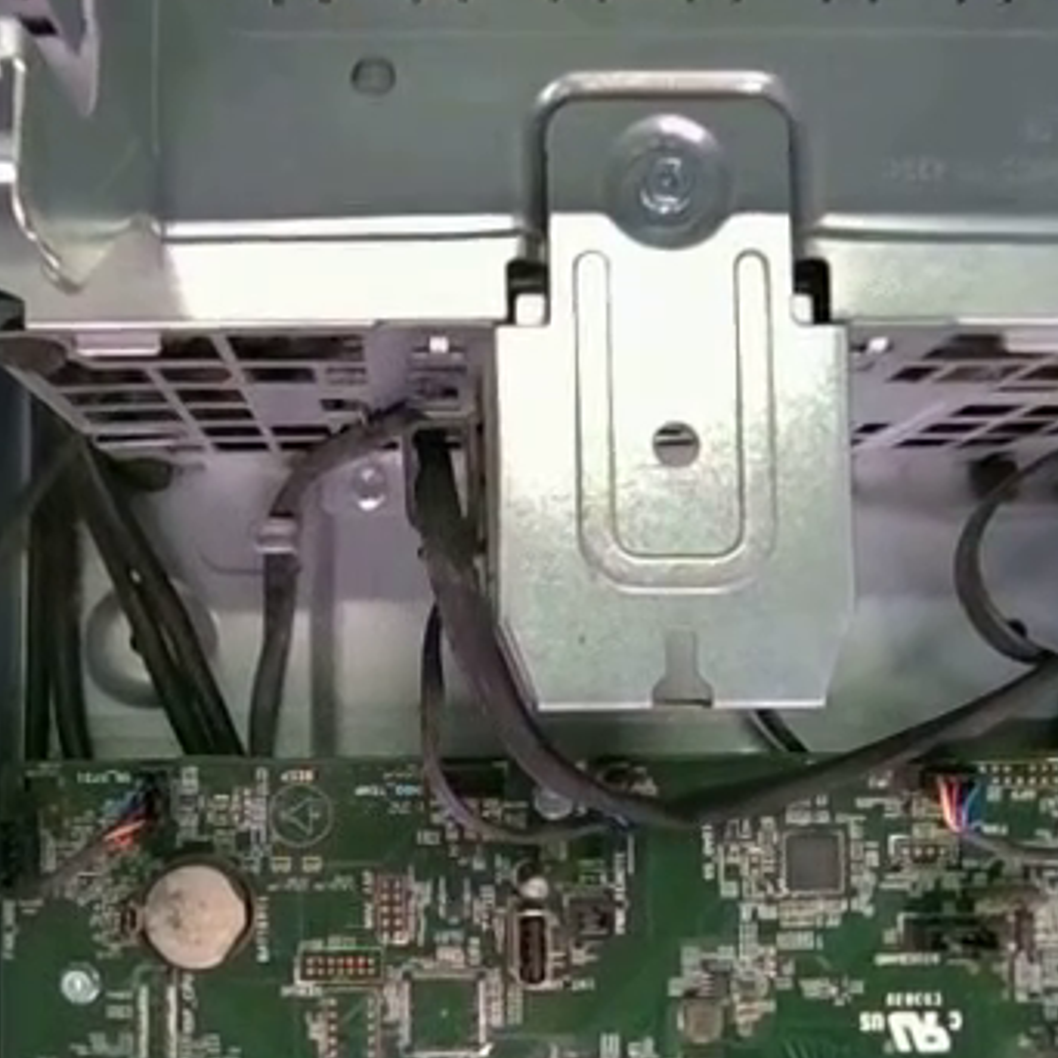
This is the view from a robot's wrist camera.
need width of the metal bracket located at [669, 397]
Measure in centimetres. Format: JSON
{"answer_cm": 4.7}

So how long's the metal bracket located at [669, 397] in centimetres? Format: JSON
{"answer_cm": 8.6}

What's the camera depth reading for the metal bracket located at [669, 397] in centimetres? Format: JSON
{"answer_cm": 16.6}

